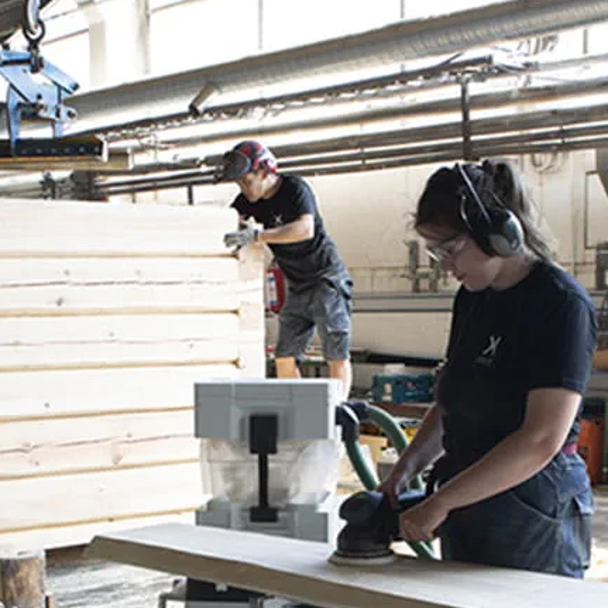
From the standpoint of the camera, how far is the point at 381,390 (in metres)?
9.03

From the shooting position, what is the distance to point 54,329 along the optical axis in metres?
5.29

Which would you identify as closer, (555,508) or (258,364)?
(555,508)

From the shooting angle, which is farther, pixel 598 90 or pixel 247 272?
pixel 598 90

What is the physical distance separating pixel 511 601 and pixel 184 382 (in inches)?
150

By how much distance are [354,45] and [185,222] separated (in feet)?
6.95

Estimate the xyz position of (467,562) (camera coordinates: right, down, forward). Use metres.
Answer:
(0.36, 0.56, 2.40)

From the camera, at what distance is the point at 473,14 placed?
6.44 metres

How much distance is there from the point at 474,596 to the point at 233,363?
12.6 feet

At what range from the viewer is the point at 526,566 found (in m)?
2.34

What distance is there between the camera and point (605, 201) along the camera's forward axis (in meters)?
9.21

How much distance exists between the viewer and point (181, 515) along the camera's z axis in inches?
225

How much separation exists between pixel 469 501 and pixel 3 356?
3.39 m

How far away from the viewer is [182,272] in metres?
5.64

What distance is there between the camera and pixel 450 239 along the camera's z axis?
2.39m

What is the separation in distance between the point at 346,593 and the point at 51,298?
11.3 feet

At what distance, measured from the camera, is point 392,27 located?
6.90 meters

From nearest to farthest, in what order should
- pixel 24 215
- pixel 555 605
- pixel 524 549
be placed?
pixel 555 605 < pixel 524 549 < pixel 24 215

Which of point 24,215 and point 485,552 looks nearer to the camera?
point 485,552

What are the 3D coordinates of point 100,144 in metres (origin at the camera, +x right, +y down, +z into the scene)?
(-0.99, -0.78, 5.39)

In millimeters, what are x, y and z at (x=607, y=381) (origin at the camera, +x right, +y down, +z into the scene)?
(2203, 566, 8111)

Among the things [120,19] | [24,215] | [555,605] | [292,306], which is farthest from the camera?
[120,19]

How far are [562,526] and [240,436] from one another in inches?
43.0
